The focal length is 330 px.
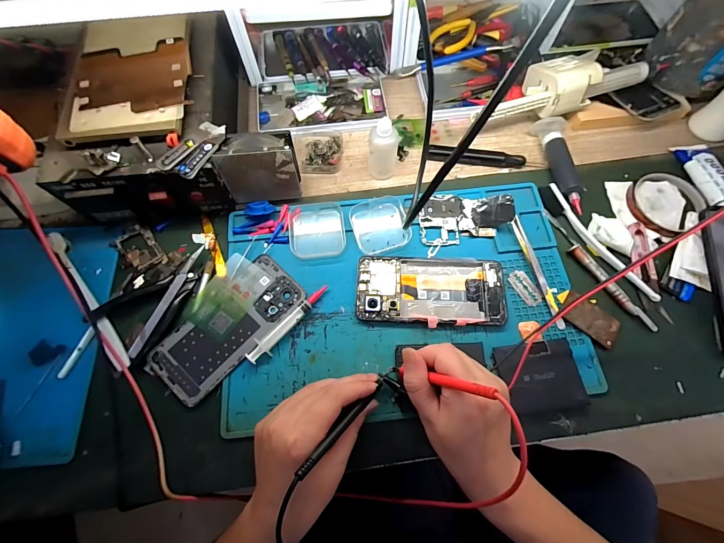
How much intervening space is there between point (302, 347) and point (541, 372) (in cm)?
23.9

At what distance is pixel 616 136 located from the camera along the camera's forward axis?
43.3 cm

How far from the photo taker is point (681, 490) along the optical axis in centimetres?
91.8

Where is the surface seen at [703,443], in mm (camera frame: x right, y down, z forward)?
(1031, 521, 992)

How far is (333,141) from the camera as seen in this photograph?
424mm

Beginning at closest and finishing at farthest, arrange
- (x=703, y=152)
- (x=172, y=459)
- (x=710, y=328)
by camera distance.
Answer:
(x=172, y=459) < (x=710, y=328) < (x=703, y=152)

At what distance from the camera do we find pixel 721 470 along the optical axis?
951 mm

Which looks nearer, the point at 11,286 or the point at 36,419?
the point at 36,419

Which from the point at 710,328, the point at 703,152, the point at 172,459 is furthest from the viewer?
the point at 703,152

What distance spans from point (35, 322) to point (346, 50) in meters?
0.523

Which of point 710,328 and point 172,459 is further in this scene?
point 710,328

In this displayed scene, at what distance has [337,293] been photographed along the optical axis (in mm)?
361

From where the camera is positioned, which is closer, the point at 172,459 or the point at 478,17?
the point at 172,459

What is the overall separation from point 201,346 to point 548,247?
394 mm

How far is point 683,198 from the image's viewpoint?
39.8 centimetres

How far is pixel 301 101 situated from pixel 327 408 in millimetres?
403

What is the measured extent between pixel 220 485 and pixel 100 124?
1.150ft

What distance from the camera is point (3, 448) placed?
0.989 feet

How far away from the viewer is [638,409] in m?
0.316

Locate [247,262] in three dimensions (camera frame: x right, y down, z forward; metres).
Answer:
(-0.126, -0.010, 0.364)

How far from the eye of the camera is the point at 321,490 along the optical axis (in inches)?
10.20

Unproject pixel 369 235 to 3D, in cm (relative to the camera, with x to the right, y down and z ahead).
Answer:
(0.8, -4.2, 38.0)

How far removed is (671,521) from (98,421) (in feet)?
4.053
